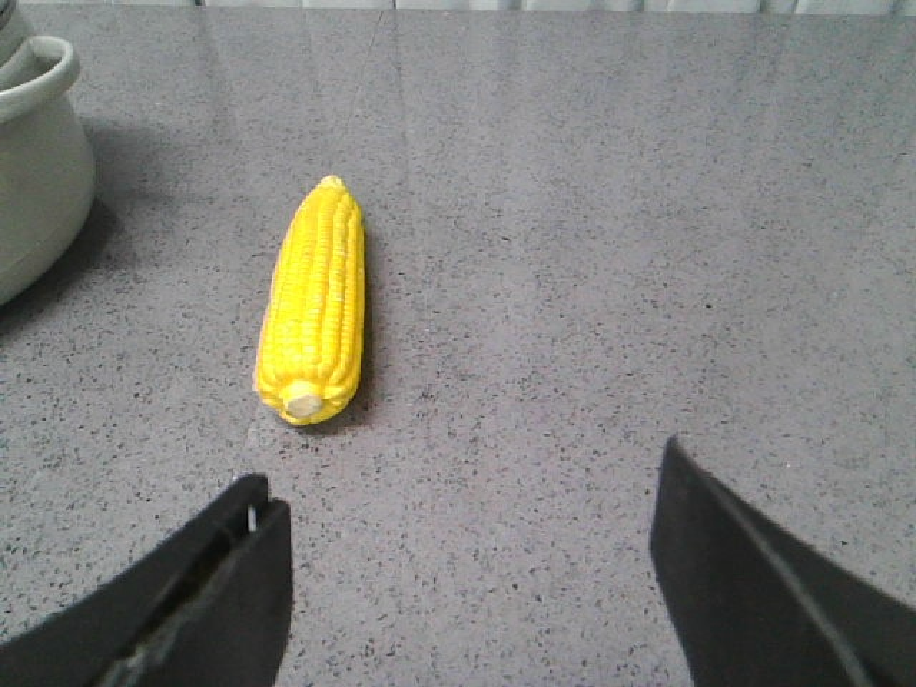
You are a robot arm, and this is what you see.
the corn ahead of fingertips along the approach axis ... 22 cm.
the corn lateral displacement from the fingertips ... 7 cm to the left.
